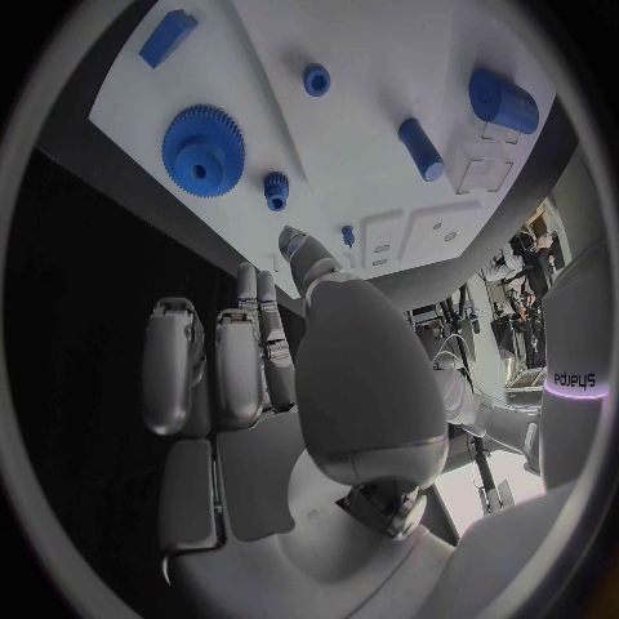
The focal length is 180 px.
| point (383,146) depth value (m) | 0.097 |
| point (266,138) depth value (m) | 0.098 |
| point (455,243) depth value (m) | 0.221 |
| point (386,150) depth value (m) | 0.100 |
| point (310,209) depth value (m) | 0.164 |
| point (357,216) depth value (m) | 0.177 |
